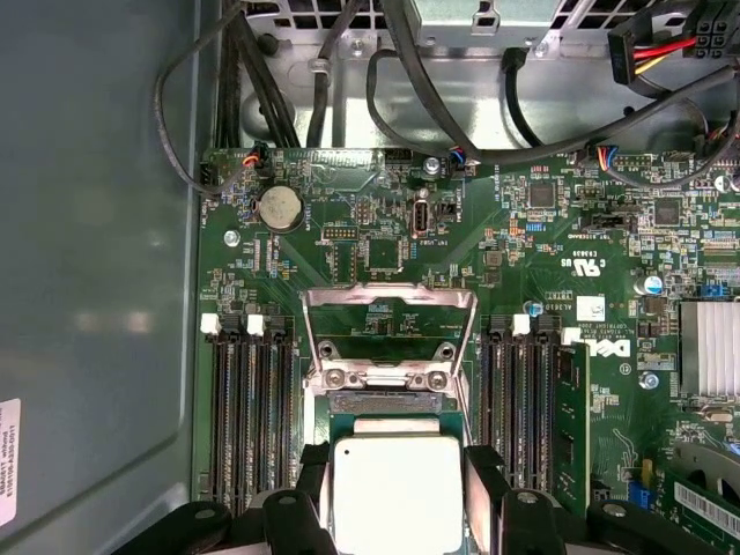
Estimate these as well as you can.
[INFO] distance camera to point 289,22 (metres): 0.222
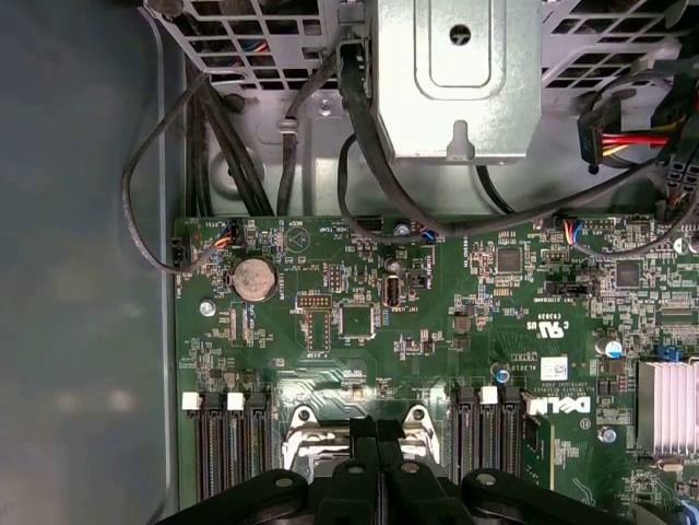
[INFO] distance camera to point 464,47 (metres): 0.125
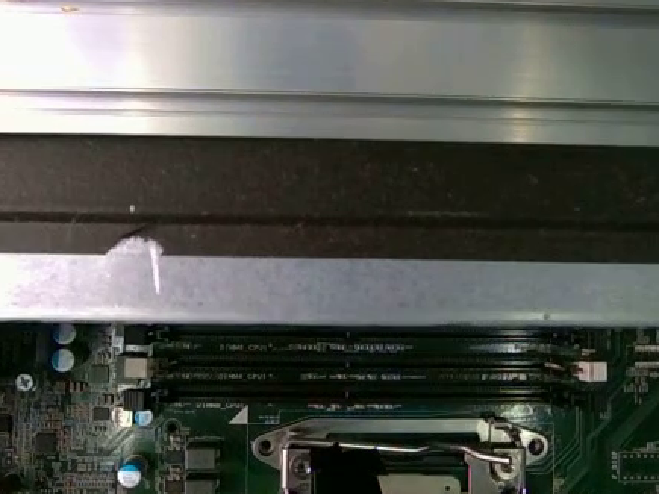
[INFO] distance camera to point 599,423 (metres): 0.215
